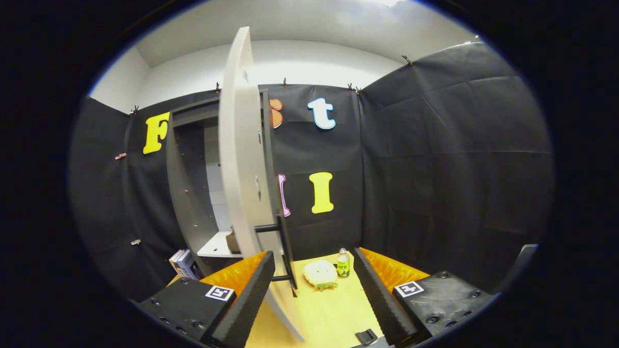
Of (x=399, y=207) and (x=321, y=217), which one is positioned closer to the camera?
(x=399, y=207)

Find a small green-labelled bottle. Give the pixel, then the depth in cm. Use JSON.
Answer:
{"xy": [343, 263], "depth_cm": 63.2}

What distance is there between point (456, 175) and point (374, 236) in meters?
0.724

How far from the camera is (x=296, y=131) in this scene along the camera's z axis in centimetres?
102.5

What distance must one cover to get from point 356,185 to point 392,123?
1.702ft

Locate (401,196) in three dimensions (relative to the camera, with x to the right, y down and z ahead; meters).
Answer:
(0.505, 0.137, 0.814)

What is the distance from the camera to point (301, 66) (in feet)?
3.500

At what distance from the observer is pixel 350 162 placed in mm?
1085

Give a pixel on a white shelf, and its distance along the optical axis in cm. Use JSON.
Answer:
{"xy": [218, 246], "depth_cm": 56.8}

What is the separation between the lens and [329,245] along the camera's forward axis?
1.064 metres

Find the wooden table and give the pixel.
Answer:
[325, 312]

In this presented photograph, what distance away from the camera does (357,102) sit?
3.598ft

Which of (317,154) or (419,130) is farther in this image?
(317,154)

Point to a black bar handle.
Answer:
[283,239]

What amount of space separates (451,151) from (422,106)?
28.9 cm

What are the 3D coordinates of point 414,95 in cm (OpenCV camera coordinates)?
(52.1, -46.5, 63.6)

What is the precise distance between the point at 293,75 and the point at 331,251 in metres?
1.502

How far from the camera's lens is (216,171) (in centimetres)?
75.0

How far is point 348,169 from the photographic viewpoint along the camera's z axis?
3.555 ft

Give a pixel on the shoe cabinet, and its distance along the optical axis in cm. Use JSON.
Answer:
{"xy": [189, 195], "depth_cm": 55.8}

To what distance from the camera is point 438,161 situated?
22.99 inches

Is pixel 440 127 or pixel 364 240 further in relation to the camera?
pixel 364 240
